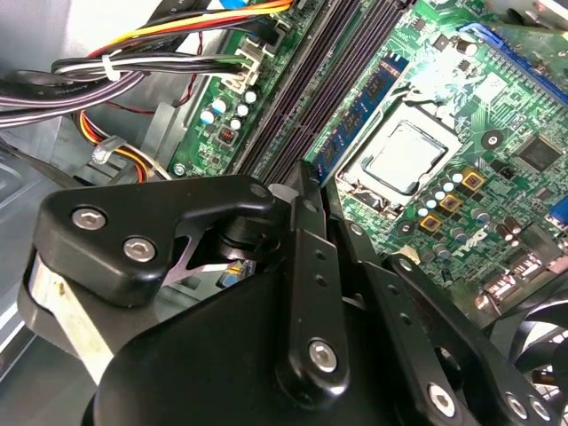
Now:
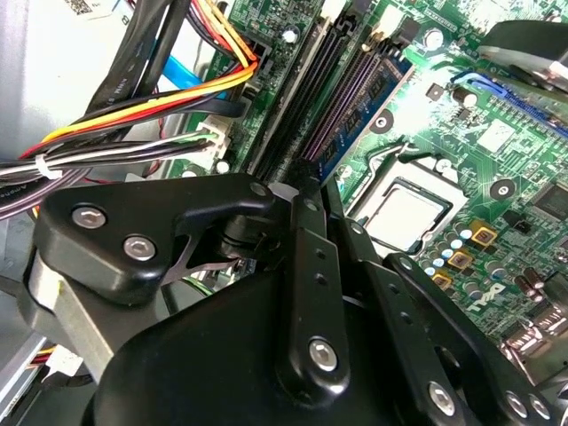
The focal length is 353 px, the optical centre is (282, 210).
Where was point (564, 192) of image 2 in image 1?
[545, 145]
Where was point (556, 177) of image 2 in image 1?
[539, 130]
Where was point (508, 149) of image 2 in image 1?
[500, 101]
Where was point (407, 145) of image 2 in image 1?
[413, 91]
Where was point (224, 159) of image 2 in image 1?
[253, 89]
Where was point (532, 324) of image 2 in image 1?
[507, 271]
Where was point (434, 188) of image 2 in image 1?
[433, 133]
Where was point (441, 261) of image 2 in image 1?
[434, 202]
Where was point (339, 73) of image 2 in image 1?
[360, 18]
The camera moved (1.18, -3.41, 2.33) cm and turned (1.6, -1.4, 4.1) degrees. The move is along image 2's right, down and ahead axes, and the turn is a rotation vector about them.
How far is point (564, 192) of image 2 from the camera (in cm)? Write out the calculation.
Same point in image 1: (545, 145)
Lens distortion: small
Corrected for the turn = (545, 145) rotated by (-1.6, 1.4, -4.1) degrees = (552, 135)
Parallax in y = 135 - 192 = -57 px
Pixels from centre = 135 - 210 = -75 px
Depth = (focal length · move down - pixels from centre · move ahead) / parallax = (353 · (-3.41) - (-75) · 2.33) / (-57) = (-1203.73 - (-174.75)) / (-57) = -1028.98 / (-57) = 18.1 cm
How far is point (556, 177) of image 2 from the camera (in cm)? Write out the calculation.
Same point in image 1: (539, 130)
Lens distortion: small
Corrected for the turn = (539, 130) rotated by (-1.6, 1.4, -4.1) degrees = (544, 120)
Parallax in y = 120 - 177 = -57 px
Pixels from centre = 120 - 210 = -90 px
Depth = (focal length · move down - pixels from centre · move ahead) / parallax = (353 · (-3.41) - (-90) · 2.33) / (-57) = (-1203.73 - (-209.7)) / (-57) = -994.03 / (-57) = 17.4 cm
